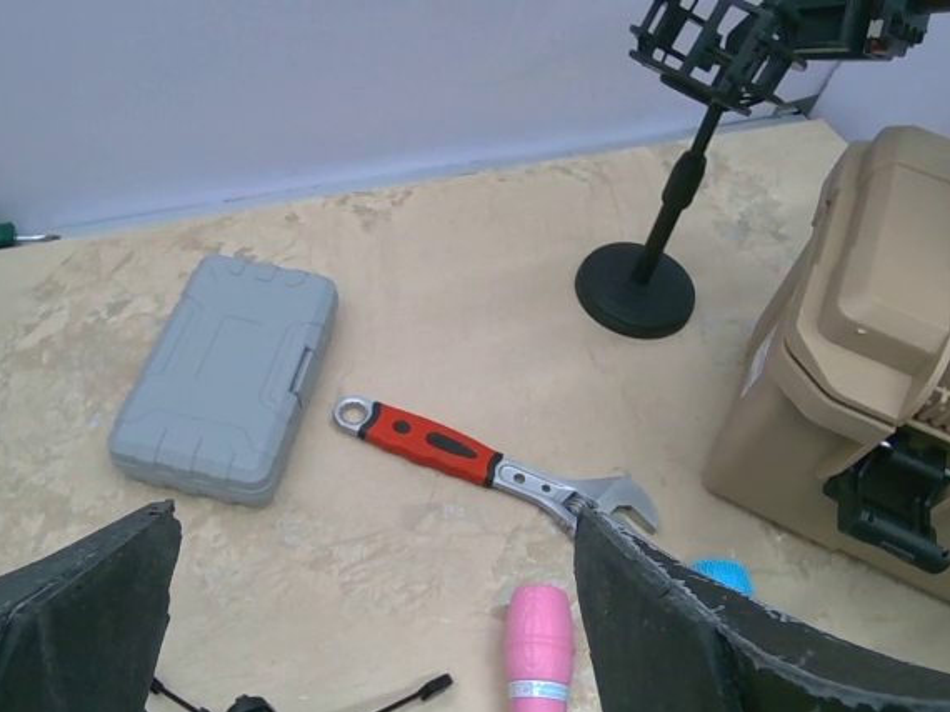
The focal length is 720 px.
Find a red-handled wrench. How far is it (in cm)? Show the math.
Position in the image: (407, 434)
Opposite edges: (339, 426), (657, 522)
Span in pixels = √((657 − 339)² + (522 − 426)²) = 332 px
True span ≈ 24.6 cm
Distance from the camera = focal length × true span ÷ span in pixels = 720 × 24.6 ÷ 332 = 53.3 cm
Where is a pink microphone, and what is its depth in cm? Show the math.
Position in the image: (539, 651)
Opposite edges: (509, 692), (567, 692)
Span in pixels = 567 − 509 = 58 px
True span ≈ 3.5 cm
Distance from the camera = focal length × true span ÷ span in pixels = 720 × 3.5 ÷ 58 = 43.4 cm
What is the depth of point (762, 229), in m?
0.73
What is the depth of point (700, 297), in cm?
67.0
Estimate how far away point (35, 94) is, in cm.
57.1
